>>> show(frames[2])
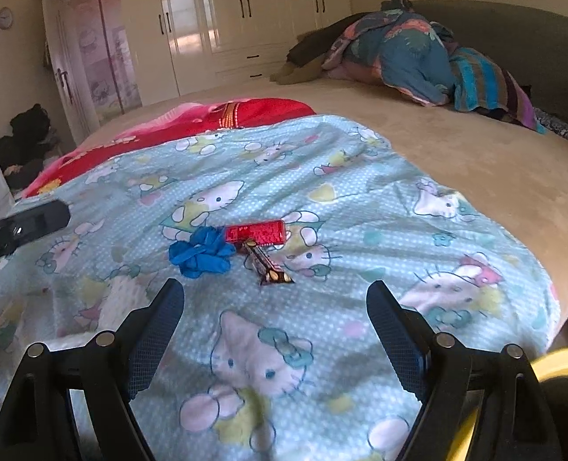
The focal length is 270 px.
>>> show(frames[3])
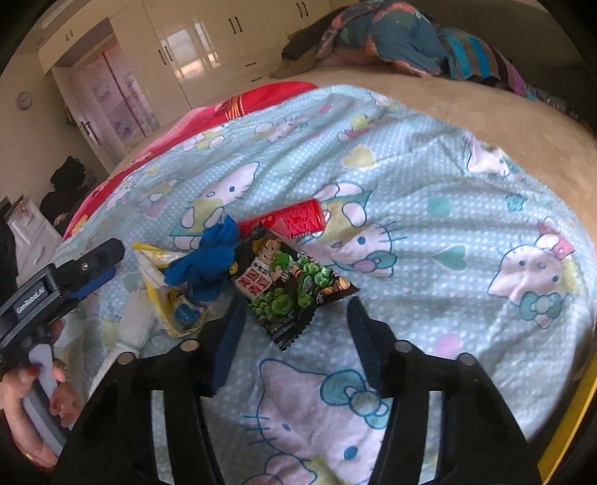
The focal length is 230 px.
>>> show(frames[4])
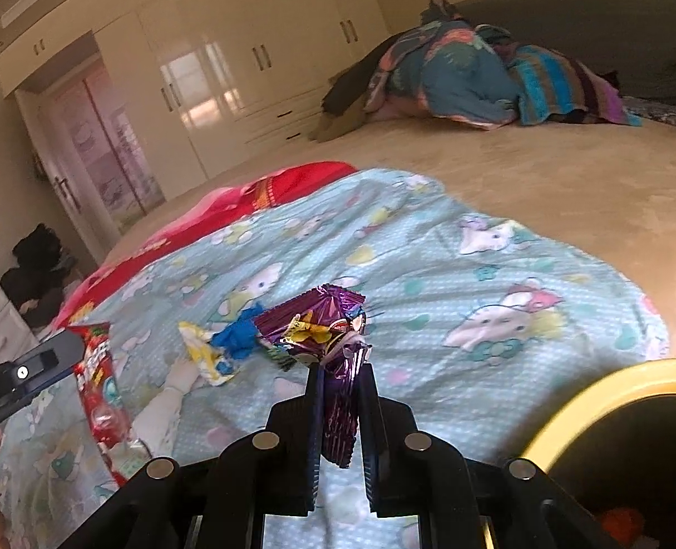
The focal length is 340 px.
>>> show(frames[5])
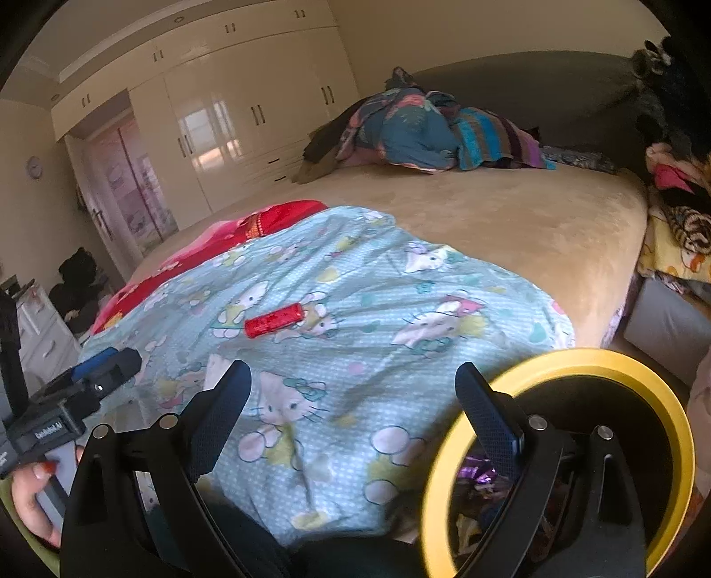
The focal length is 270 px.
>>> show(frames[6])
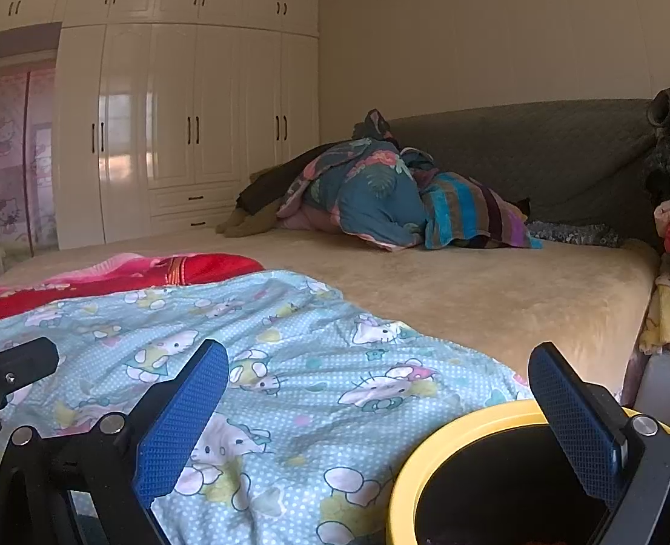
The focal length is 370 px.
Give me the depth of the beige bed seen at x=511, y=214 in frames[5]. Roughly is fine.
53 centimeters.
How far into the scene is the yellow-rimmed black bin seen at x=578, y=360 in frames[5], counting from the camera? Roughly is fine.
19 centimeters.
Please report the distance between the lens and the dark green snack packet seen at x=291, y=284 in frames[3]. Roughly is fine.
13 centimeters.
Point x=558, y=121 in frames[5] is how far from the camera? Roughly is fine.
86 centimeters.
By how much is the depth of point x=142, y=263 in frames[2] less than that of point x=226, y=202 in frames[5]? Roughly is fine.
217 centimeters.
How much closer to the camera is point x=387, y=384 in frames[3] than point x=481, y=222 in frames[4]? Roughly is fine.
34 centimeters.
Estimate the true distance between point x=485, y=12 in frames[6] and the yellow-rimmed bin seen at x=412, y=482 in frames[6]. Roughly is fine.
235 centimeters.
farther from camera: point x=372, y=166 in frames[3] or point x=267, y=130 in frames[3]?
Point x=267, y=130 in frames[3].
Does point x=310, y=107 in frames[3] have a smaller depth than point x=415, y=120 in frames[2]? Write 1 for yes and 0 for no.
1
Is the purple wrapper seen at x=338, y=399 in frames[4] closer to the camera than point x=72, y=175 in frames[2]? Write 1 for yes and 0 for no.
1
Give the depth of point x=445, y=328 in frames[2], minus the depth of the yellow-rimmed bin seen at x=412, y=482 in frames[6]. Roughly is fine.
-6 centimeters.
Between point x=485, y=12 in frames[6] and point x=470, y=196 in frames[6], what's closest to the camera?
Point x=470, y=196 in frames[6].
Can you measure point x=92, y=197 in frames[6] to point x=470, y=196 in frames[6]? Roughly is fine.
258 centimeters.
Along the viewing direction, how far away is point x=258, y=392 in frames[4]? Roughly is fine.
30 centimeters.
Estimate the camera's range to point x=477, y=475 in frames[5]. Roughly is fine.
17 centimeters.
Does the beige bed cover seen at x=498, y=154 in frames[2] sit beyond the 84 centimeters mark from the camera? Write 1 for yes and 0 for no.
0
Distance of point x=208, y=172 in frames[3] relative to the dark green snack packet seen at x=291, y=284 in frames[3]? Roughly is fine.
23 centimeters.
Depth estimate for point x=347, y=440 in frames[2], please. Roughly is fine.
14 centimeters.
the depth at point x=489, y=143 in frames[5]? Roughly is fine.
83 centimeters.
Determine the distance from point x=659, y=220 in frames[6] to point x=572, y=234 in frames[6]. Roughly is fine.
46 centimeters.
